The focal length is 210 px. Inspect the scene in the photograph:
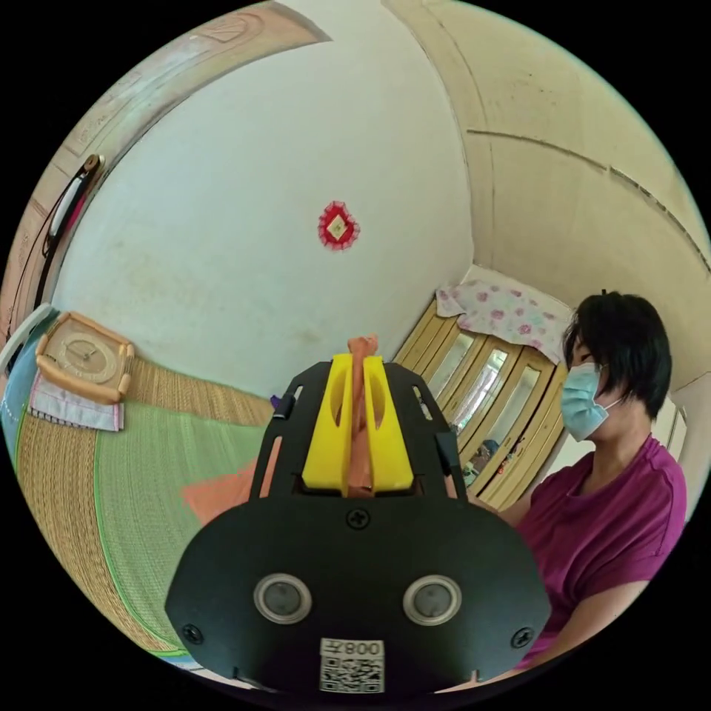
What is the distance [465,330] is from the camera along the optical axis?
89.34 inches

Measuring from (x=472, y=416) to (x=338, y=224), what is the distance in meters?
2.156

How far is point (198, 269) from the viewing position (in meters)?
0.760

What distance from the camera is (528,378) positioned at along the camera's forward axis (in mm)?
1809

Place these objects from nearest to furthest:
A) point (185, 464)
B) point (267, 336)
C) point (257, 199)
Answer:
point (185, 464)
point (257, 199)
point (267, 336)

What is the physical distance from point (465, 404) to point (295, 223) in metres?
2.238

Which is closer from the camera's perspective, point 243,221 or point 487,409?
point 243,221

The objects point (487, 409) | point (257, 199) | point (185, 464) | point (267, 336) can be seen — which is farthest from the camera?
point (487, 409)

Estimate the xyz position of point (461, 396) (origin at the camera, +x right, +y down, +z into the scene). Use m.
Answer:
(1.128, 0.385, 2.102)

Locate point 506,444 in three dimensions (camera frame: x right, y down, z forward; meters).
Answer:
(1.506, 0.835, 1.689)

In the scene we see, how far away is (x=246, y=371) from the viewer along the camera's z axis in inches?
49.45

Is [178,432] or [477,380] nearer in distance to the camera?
[178,432]

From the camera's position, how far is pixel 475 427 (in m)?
1.938

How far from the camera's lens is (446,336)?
2.326 metres

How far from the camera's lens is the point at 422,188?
1398mm

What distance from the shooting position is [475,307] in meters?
2.234

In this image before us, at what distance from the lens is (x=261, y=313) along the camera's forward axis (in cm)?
113.2

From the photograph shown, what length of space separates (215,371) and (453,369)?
2263mm

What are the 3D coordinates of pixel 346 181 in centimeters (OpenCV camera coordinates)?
(-7.4, -111.3, 99.9)

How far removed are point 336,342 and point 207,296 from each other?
1058mm

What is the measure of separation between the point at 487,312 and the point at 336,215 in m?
1.983

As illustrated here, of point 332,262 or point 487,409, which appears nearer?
point 332,262

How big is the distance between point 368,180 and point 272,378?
154.8 centimetres
